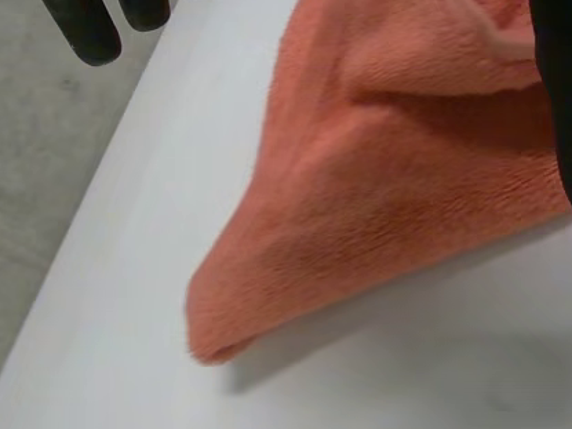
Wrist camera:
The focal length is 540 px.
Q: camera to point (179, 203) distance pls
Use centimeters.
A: Roughly 40.3cm.
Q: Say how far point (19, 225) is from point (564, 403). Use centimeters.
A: Roughly 57.1cm.
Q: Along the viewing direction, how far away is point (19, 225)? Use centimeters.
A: Roughly 58.8cm.
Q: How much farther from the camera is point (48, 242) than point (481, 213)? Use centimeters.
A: Roughly 42.3cm.
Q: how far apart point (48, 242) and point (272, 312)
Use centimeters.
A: Roughly 45.7cm.
